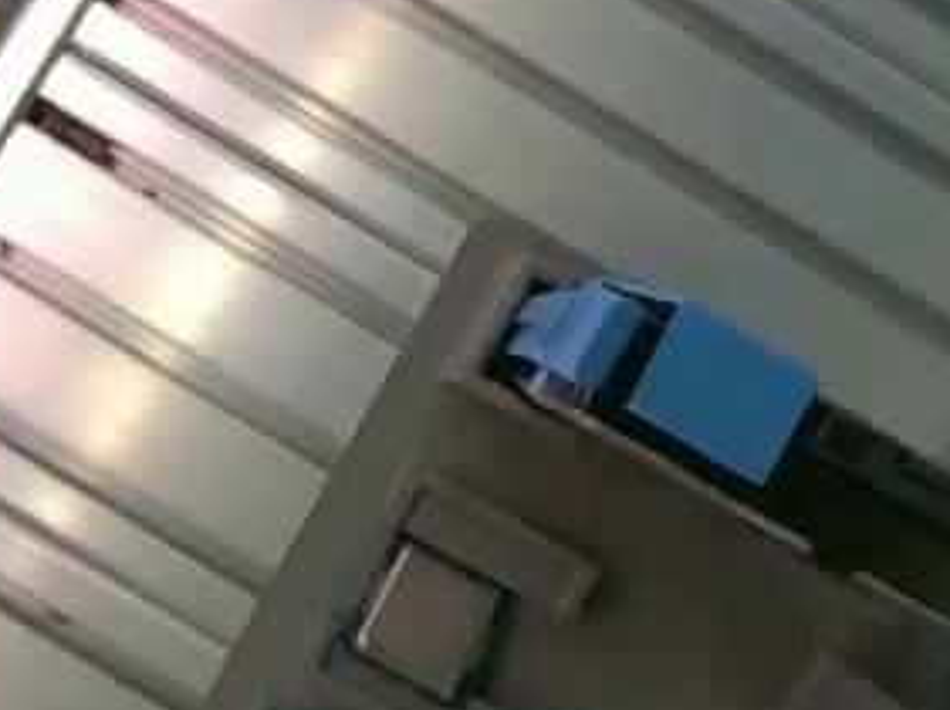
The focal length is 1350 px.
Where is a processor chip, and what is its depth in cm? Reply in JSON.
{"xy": [434, 613], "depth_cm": 35.9}
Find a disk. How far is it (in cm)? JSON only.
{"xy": [711, 393], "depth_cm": 22.0}
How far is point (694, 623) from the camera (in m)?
0.369
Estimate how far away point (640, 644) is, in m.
0.369
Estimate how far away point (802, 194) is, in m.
0.384
